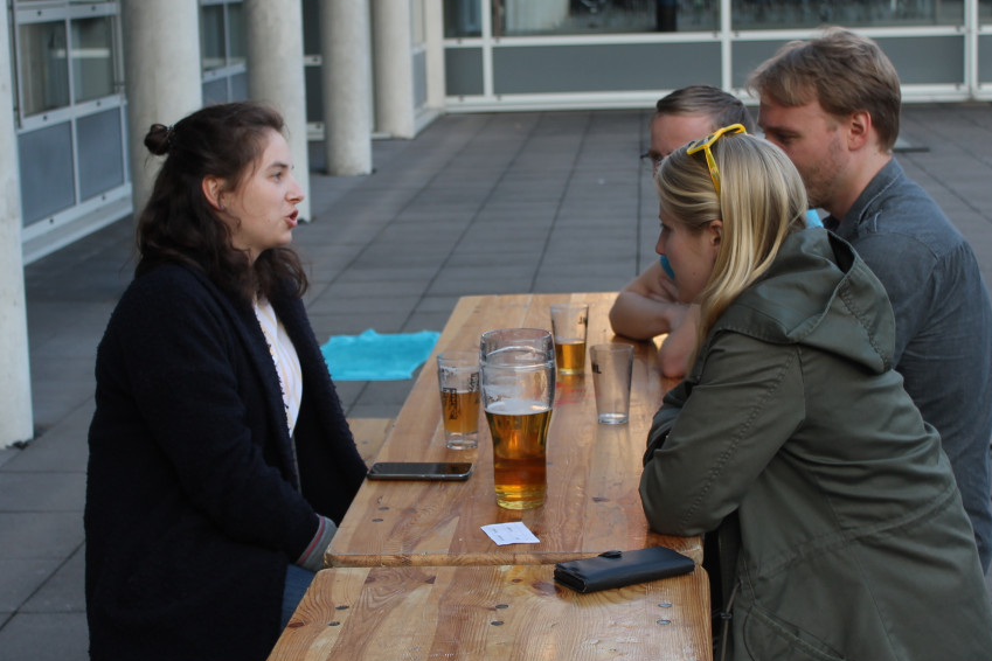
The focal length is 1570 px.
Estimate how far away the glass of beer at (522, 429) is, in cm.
257.4
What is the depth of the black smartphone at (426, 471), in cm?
284.2
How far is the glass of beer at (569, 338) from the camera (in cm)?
362.7
